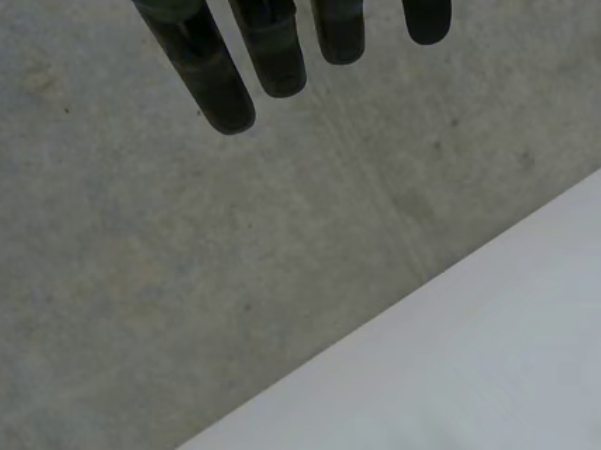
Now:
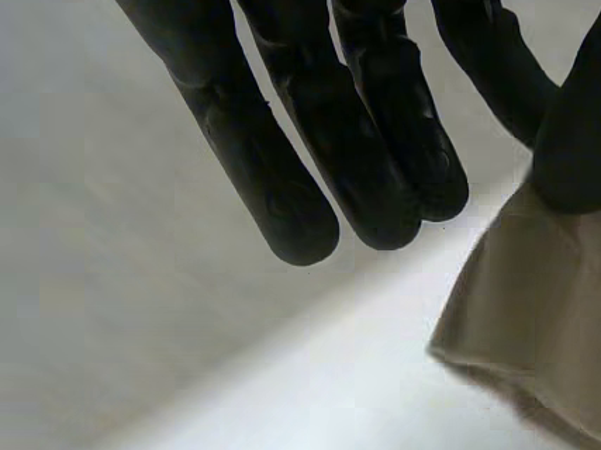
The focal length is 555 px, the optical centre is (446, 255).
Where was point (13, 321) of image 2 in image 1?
[111, 349]
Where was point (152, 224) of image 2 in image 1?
[221, 271]
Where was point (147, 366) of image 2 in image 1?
[212, 385]
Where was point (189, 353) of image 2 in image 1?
[245, 375]
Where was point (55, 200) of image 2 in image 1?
[147, 253]
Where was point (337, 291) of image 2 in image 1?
[365, 324]
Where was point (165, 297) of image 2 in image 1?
[228, 329]
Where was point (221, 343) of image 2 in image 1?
[271, 367]
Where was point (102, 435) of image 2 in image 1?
[175, 441]
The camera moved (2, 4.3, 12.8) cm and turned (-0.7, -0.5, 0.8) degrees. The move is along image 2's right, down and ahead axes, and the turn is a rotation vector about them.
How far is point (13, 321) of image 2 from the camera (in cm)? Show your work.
Match in image 1: (111, 349)
Lens distortion: small
With the camera's turn undone = (111, 349) rotated by (0.7, 0.5, -0.8) degrees = (120, 346)
Shift in x = 120 - 13 = 107 px
Pixels from centre = 120 - 446 = -326 px
Depth = (focal length * move right - pixels from centre * move ahead) / shift = (555 * 2 - (-326) * 12.8) / 107 = (1110 - (-4172.8)) / 107 = 5282.8 / 107 = 49.4 cm
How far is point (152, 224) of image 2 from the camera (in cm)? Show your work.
Match in image 1: (221, 271)
Lens distortion: small
With the camera's turn undone = (221, 271) rotated by (0.7, 0.5, -0.8) degrees = (227, 267)
Shift in x = 227 - 152 = 75 px
Pixels from centre = 227 - 446 = -219 px
Depth = (focal length * move right - pixels from centre * move ahead) / shift = (555 * 2 - (-219) * 12.8) / 75 = (1110 - (-2803.2)) / 75 = 3913.2 / 75 = 52.2 cm
